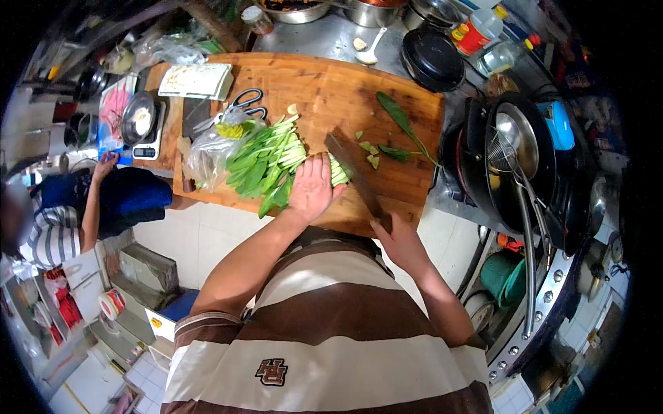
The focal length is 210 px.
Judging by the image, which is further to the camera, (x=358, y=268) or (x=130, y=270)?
(x=130, y=270)

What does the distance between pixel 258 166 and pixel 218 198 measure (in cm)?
17.0

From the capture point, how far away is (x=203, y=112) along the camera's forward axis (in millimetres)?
444

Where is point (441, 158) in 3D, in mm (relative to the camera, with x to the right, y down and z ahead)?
(326, -149, 451)

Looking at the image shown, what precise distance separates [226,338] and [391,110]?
53.4 centimetres

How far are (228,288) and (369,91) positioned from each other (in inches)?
19.40

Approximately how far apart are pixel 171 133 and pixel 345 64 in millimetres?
496

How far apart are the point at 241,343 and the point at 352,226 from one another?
36.3 centimetres

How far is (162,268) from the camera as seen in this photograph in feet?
4.495

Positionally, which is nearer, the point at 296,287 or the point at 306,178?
the point at 296,287

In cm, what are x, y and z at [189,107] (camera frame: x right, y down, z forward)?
(-32.6, -29.2, 44.0)

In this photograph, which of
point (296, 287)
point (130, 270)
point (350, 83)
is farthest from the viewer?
point (130, 270)

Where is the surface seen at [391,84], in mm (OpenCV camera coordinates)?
(189, -317, 407)

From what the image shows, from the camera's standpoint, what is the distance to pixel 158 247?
4.921 ft

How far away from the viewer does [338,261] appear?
342 mm

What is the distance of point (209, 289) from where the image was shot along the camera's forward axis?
0.937 ft

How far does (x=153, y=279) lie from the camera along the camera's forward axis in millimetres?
1352

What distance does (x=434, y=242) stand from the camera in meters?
1.324

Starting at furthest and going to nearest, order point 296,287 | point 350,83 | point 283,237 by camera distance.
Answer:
1. point 350,83
2. point 283,237
3. point 296,287

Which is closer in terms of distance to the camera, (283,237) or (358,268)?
(358,268)

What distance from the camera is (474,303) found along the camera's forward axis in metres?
1.047

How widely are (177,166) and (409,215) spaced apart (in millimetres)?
620

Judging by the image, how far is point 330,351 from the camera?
201mm
